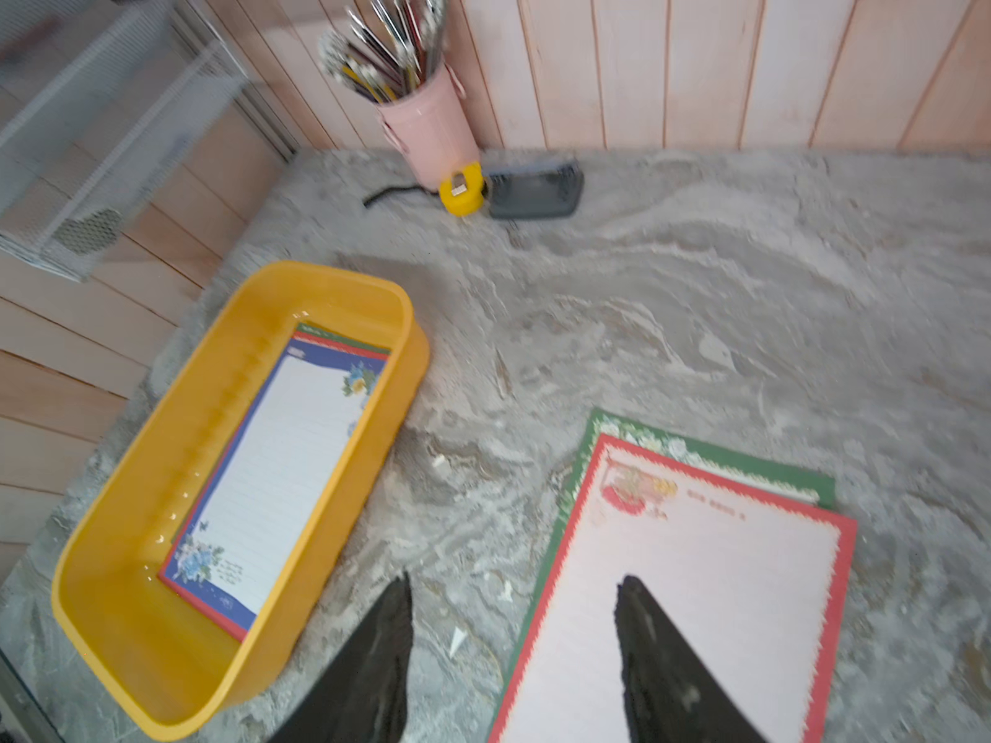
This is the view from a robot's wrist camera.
In this image, the depth of the green-bordered sheet at (719, 456) is roughly 30.8 centimetres.
Straight-line range from the fingertips to the red-bordered sheet at (684, 577): 23.4 centimetres.
The fingertips would come level with the blue-bordered sheet at (280, 469) after a forward move of 26.7 centimetres.
The arm's lateral step to align the jaws with the blue-bordered sheet at (280, 469) is 24.0 centimetres left.
